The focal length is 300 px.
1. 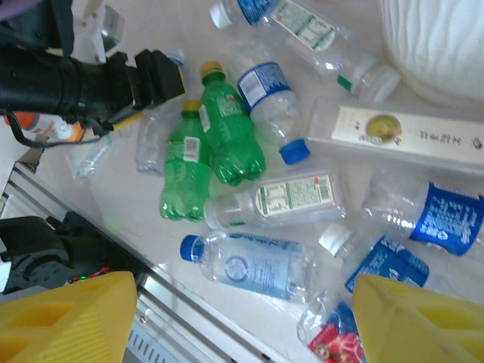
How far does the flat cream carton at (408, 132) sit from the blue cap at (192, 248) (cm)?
25.3
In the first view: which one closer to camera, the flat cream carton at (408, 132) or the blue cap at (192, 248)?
flat cream carton
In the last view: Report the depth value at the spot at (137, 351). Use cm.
42.1
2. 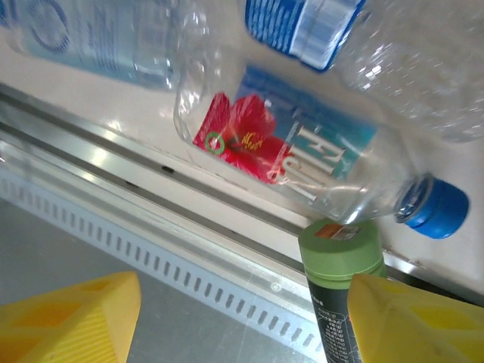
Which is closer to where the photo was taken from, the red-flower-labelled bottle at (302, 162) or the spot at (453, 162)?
red-flower-labelled bottle at (302, 162)
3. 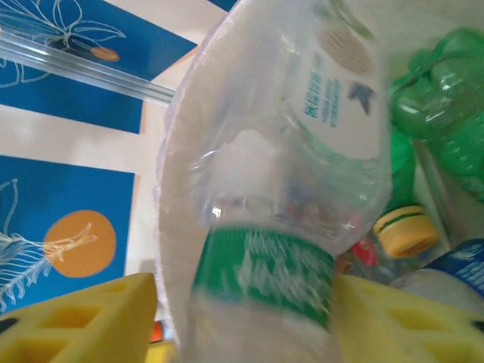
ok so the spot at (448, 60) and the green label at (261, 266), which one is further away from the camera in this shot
spot at (448, 60)
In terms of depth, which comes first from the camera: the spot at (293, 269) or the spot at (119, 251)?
spot at (293, 269)
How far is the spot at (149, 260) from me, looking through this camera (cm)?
82.5
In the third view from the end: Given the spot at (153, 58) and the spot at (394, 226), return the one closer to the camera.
spot at (394, 226)
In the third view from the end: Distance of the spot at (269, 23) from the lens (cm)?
33.4
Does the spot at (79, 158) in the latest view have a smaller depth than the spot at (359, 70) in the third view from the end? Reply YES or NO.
NO
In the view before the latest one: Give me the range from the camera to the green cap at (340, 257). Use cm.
16.8
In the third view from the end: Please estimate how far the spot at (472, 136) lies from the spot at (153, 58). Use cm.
31.0
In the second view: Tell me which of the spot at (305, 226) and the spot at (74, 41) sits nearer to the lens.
spot at (74, 41)
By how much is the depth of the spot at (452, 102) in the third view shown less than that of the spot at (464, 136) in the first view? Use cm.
7.8
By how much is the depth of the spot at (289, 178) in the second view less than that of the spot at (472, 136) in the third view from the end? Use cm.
8.3
